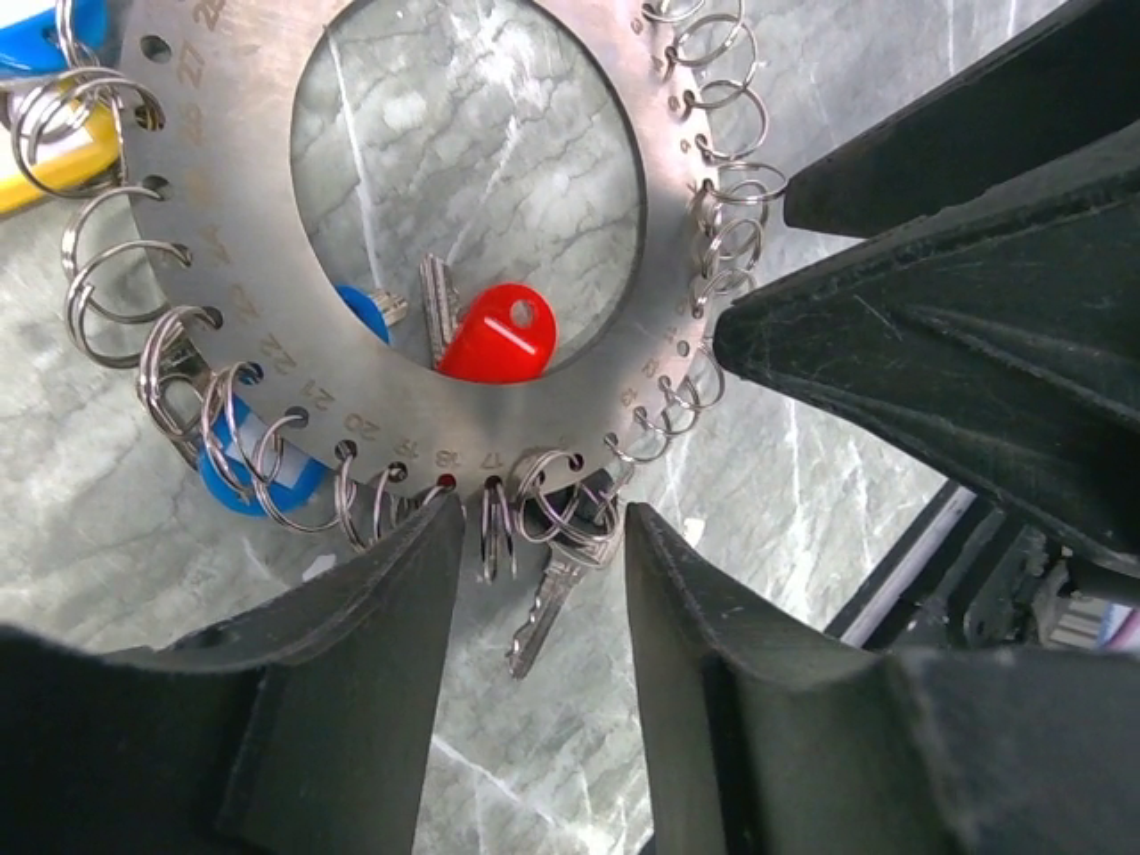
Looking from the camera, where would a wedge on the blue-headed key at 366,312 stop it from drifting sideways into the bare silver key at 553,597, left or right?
right
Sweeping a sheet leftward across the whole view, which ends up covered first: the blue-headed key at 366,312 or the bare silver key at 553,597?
the bare silver key
